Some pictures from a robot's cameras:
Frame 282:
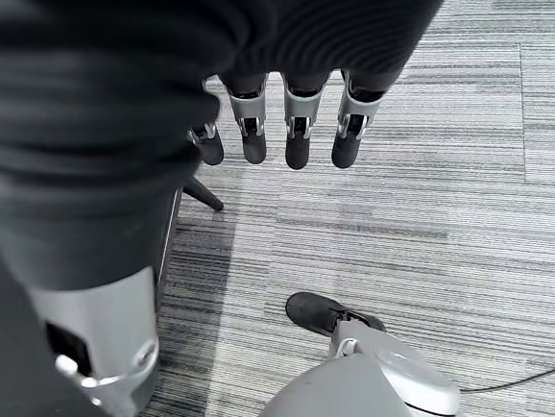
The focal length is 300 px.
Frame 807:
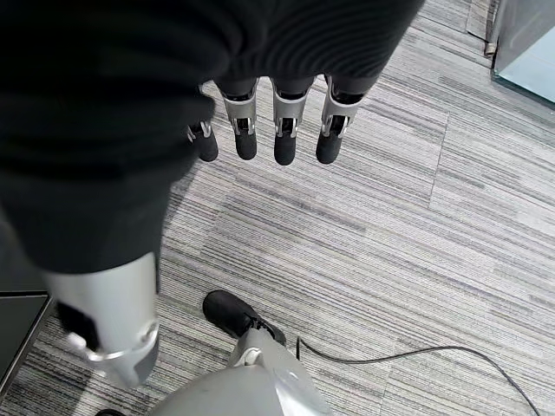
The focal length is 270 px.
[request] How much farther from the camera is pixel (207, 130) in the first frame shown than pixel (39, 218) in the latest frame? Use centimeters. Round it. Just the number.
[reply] 6
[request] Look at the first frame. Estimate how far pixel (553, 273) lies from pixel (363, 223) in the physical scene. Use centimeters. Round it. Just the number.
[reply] 32
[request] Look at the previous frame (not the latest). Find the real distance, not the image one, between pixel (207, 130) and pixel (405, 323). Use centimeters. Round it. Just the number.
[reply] 54
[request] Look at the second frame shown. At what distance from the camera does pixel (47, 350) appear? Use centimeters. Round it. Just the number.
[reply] 51
